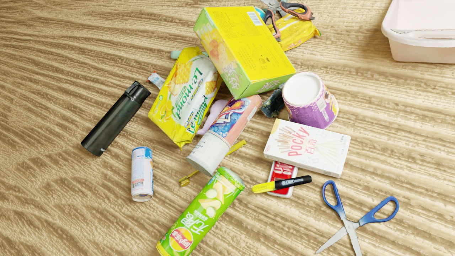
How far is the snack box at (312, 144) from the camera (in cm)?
66.4
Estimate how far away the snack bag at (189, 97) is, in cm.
84.0
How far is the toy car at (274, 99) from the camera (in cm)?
76.0
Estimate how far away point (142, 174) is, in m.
0.804
